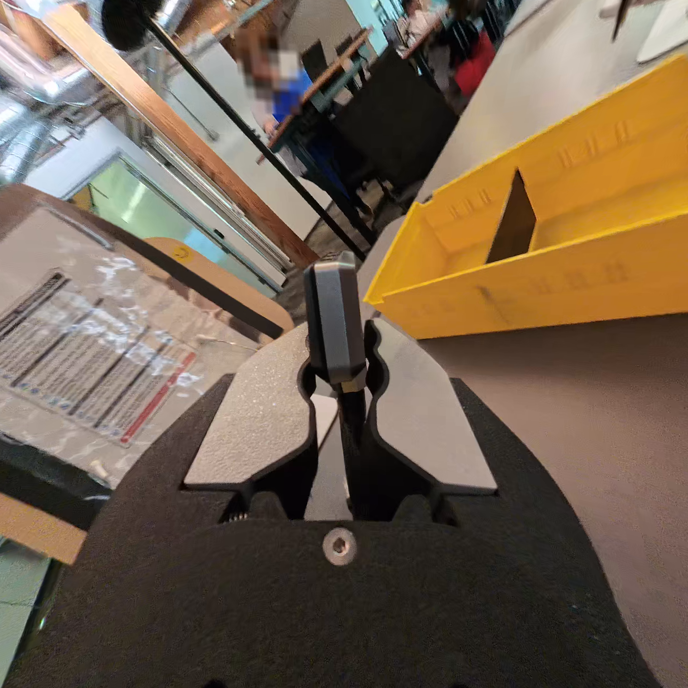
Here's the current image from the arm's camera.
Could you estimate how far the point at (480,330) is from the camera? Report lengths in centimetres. 33.5 cm
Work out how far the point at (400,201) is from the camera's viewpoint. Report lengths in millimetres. 1133 mm
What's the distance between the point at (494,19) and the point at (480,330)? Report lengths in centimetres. 626.4 cm
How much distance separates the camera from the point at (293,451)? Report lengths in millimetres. 69 mm
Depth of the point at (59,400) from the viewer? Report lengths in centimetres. 29.9 cm
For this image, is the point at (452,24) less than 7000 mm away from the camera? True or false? true
